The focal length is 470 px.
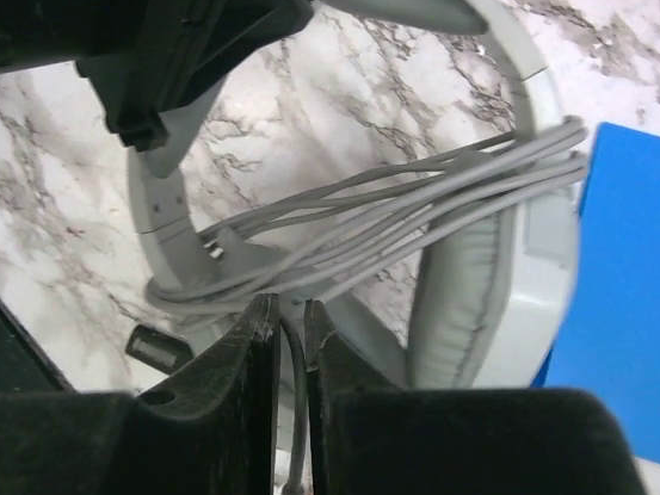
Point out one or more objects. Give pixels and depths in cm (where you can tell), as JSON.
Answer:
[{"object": "ear cushion", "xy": [464, 303], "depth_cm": 16.4}, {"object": "cable", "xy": [406, 209]}]

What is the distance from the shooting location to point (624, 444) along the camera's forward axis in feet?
0.10

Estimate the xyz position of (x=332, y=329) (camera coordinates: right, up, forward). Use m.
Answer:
(0.000, -0.020, 0.111)

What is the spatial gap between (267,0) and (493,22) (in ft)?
0.25

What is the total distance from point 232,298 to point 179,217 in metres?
0.05

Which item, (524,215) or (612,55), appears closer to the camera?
(524,215)

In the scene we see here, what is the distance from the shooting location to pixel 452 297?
0.548ft

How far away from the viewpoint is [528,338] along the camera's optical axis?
0.16 meters

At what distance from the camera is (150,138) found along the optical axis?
14.3 centimetres

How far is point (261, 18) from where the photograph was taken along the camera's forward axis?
16.4 cm

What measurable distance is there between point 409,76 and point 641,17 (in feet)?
0.59

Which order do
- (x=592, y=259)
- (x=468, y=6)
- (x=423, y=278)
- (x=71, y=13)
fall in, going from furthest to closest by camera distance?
1. (x=592, y=259)
2. (x=423, y=278)
3. (x=468, y=6)
4. (x=71, y=13)

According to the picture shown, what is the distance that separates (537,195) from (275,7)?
0.11m

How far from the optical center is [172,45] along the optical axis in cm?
11.9

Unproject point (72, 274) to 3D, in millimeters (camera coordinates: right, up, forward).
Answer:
(-195, -21, 345)

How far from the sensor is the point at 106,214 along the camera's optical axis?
347 mm

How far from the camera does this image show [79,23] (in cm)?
10.3
